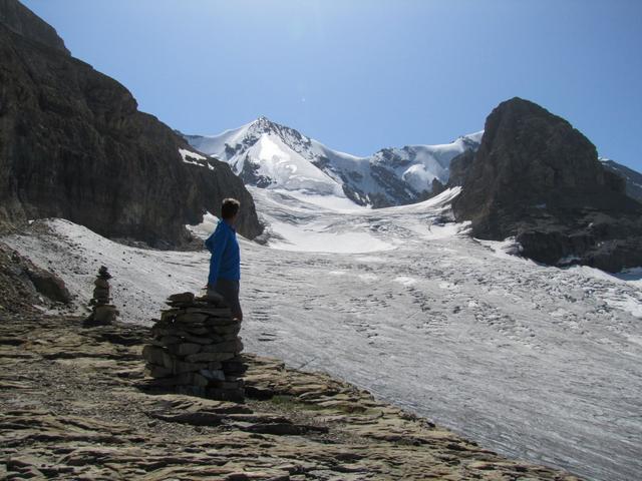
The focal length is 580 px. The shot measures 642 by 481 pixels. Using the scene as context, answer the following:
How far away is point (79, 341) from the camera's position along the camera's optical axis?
38.6 feet

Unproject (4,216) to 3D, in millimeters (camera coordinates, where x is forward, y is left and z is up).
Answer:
(32344, 17719, 1320)

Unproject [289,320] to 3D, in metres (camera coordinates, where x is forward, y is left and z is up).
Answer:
(28.34, 1.55, -3.91)

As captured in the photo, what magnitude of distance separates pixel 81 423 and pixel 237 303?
11.7 ft

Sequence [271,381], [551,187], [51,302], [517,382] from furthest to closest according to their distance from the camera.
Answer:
[551,187] → [517,382] → [51,302] → [271,381]

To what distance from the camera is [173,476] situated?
491 centimetres

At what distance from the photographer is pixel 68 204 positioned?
143ft

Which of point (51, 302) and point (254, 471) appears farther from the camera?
point (51, 302)

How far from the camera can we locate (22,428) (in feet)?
18.3

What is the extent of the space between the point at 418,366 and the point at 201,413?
16.6 meters

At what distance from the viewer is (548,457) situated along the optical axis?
13812 mm

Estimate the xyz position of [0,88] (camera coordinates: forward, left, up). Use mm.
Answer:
(38875, 21567, 10227)

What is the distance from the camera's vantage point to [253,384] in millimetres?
10094

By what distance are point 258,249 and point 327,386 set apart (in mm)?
45468

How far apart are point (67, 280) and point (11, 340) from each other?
10.2 meters

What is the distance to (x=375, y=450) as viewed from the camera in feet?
22.0

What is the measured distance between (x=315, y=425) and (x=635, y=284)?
5487cm

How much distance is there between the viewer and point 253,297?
33.2 metres

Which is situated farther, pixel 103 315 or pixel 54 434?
pixel 103 315

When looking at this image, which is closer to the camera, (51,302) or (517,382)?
(51,302)

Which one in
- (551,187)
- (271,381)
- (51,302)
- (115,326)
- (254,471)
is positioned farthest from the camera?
(551,187)

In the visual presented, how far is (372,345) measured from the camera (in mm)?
25453

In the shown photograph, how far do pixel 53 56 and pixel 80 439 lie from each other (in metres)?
59.5
